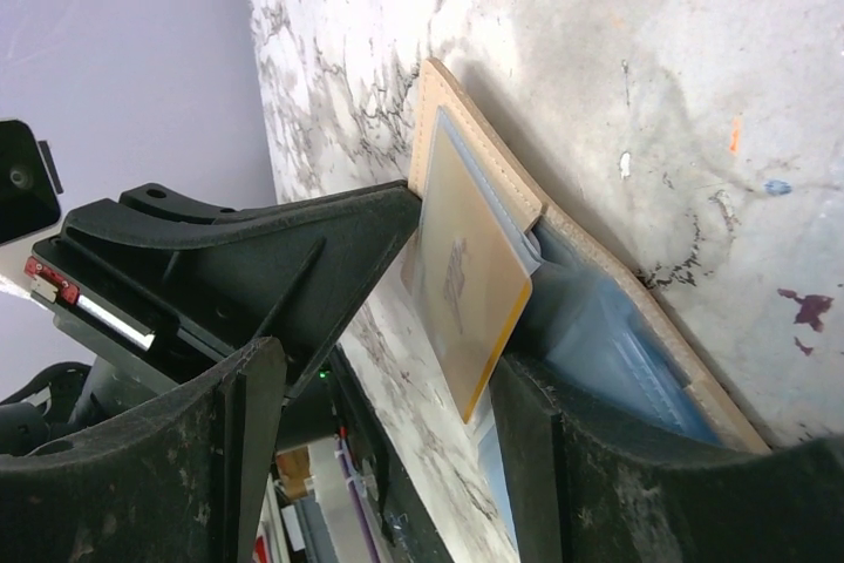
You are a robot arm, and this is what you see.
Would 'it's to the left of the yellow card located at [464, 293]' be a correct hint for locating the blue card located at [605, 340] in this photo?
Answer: No
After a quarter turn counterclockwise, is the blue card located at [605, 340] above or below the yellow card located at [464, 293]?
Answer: Above
